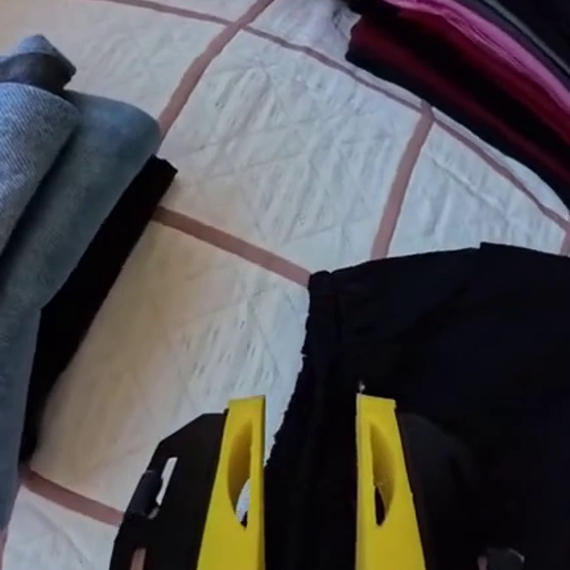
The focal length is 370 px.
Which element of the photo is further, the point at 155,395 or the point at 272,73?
the point at 272,73

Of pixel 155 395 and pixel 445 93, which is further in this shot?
pixel 445 93

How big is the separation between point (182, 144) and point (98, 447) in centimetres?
20.7

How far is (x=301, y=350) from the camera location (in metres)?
0.23

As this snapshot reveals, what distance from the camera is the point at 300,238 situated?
0.836 ft

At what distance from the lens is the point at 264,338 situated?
23.0cm

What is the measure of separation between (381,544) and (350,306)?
0.18m

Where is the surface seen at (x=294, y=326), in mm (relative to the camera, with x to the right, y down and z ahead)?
(6, 26, 236)

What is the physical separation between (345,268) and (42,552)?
0.27 meters

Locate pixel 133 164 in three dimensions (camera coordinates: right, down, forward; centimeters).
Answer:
(-7.1, -6.1, 17.1)

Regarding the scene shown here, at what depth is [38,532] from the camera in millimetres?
166

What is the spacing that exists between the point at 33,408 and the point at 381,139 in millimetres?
310

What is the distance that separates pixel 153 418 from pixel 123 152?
145mm

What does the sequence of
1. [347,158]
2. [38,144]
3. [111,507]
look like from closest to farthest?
1. [38,144]
2. [111,507]
3. [347,158]

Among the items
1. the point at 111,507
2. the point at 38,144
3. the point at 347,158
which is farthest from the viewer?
the point at 347,158

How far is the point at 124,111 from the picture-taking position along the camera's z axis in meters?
0.16

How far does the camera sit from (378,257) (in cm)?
26.3

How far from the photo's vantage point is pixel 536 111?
266 mm

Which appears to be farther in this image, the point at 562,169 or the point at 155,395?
the point at 562,169

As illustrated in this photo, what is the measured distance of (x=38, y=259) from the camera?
13.8 cm

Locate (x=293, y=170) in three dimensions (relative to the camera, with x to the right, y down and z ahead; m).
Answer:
(0.006, -0.082, 0.266)

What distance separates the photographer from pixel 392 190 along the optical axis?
0.28 metres

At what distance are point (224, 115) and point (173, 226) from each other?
0.09m
